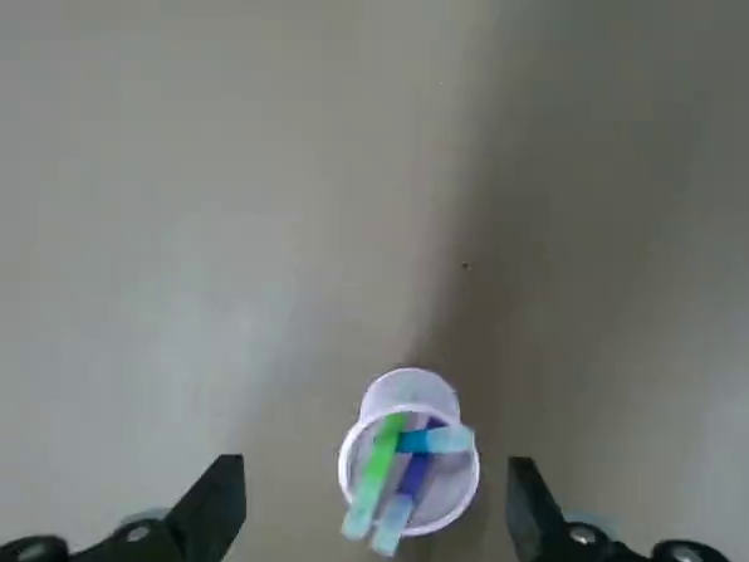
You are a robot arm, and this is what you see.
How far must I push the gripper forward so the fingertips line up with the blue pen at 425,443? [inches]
6.1 in
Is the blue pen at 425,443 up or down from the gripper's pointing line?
down
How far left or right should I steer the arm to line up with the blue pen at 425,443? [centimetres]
1.9 cm to the right
